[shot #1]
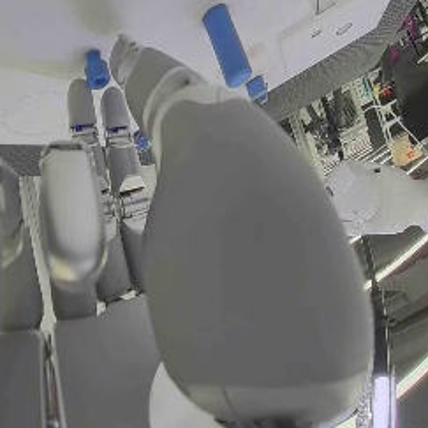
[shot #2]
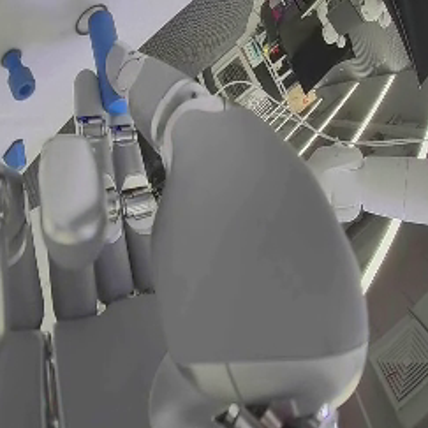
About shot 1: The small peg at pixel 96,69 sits 10.3 cm from the camera.
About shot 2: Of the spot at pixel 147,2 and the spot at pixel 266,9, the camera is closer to the spot at pixel 147,2.
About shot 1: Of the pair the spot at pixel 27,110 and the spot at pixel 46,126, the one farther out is the spot at pixel 46,126.
